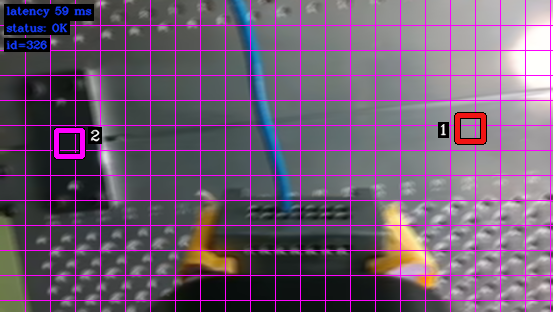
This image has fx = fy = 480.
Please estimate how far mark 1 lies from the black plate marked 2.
They're about 27.5 cm apart.
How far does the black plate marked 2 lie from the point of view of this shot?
The depth is 34.7 cm.
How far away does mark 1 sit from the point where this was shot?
I'd say 31.3 cm.
